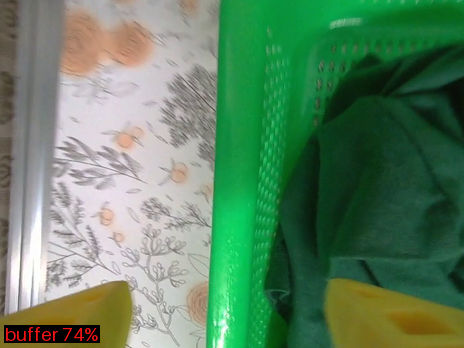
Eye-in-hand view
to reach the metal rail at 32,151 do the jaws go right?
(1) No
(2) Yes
1
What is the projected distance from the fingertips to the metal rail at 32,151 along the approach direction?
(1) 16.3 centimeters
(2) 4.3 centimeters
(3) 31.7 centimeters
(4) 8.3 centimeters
1
